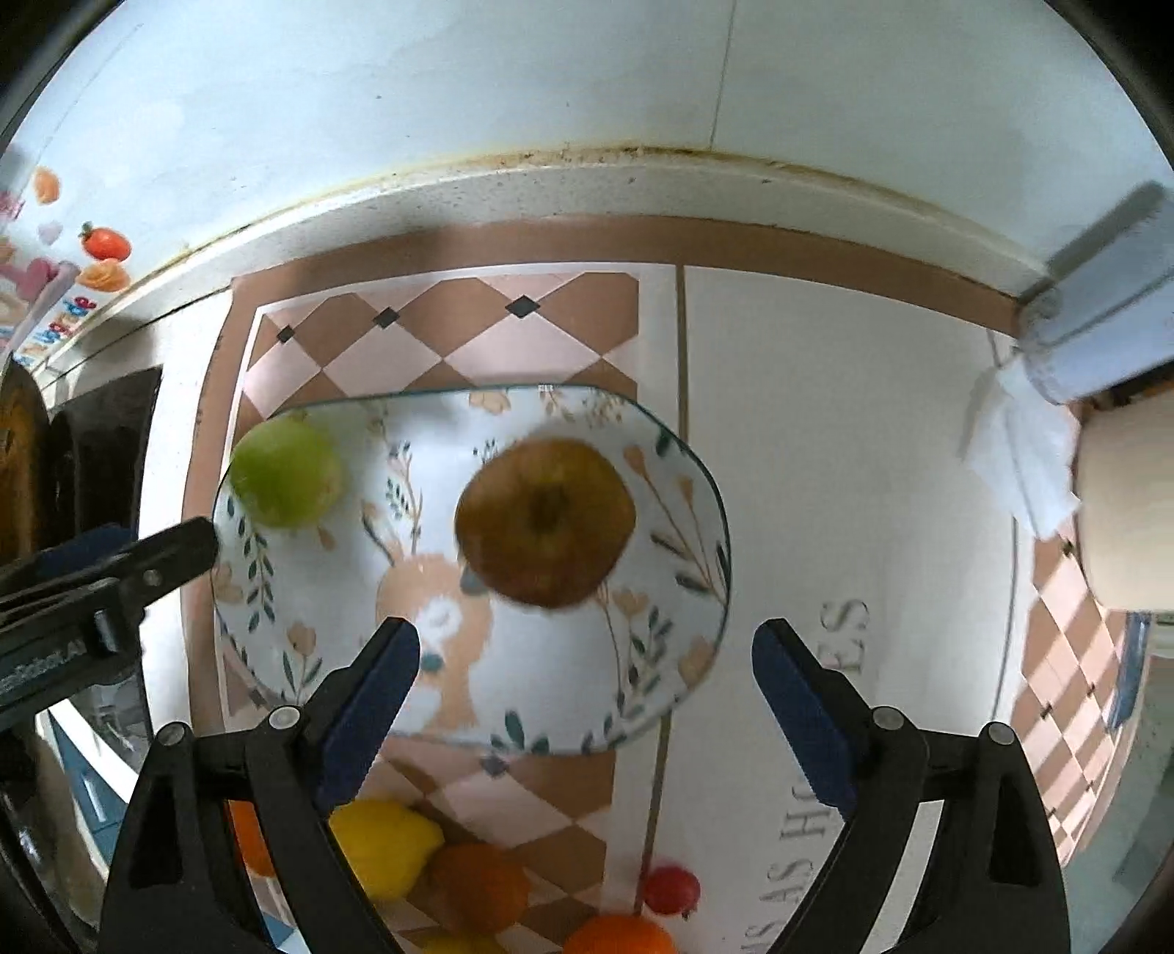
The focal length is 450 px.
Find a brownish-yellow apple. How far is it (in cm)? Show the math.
Pixel: (547, 521)
Edges: (492, 590), (597, 451)
Size in the image = √((597 - 492)² + (590 - 451)²) = 174 px
Real size ≈ 6.0 cm
Depth = focal length · real size / size in the image = 450 · 6.0 / 174 = 15.5 cm
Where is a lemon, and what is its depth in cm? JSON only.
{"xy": [382, 843], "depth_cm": 15.4}
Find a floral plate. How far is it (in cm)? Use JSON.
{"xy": [557, 690], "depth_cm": 19.1}
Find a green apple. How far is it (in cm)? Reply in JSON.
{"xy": [287, 473], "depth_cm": 16.7}
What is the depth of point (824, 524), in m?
0.198
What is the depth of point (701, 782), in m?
0.190
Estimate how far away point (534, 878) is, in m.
0.189
